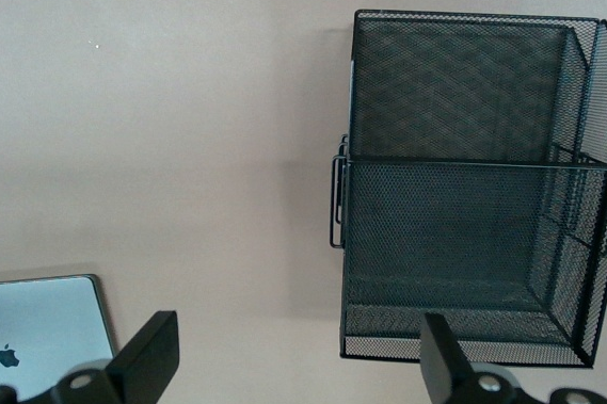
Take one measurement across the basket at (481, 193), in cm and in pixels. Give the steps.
True span ≈ 36.1 cm
Edges: (476, 360), (488, 15)
Span in pixels = √((488 − 476)² + (360 − 15)²) = 345 px
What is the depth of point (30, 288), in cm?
55.9
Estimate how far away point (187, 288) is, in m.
0.560
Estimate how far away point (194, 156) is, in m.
0.517
